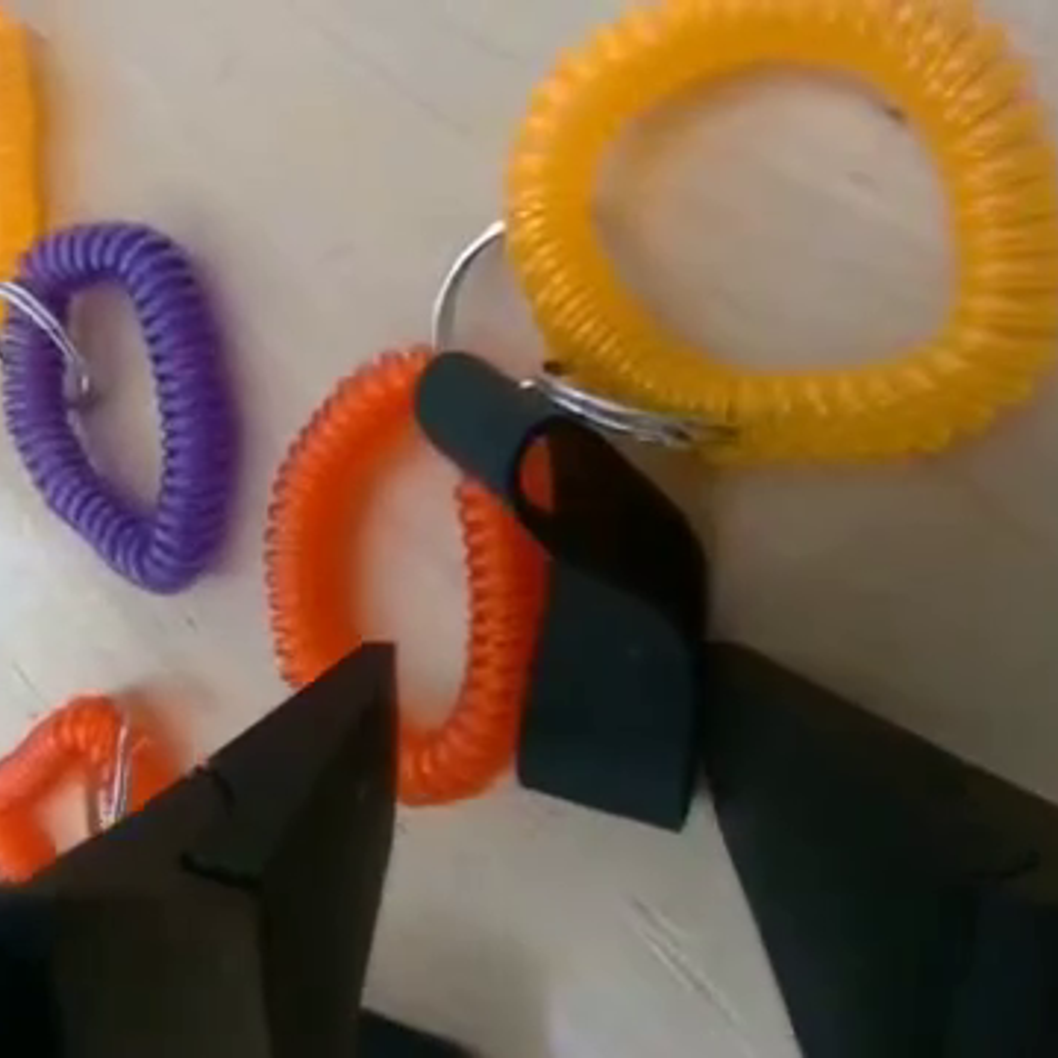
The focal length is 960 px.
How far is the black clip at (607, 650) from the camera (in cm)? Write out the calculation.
Actual size: about 4.6 cm
Opposite edges: (534, 393), (657, 825)
Size in pixels = sqrt((657 - 534)^2 + (825 - 393)^2) = 449 px
Distance = focal length * actual size / size in pixels = 960 * 4.6 / 449 = 9.8 cm
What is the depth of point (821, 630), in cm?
9.3
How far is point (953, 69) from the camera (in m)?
0.079
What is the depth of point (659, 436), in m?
0.091
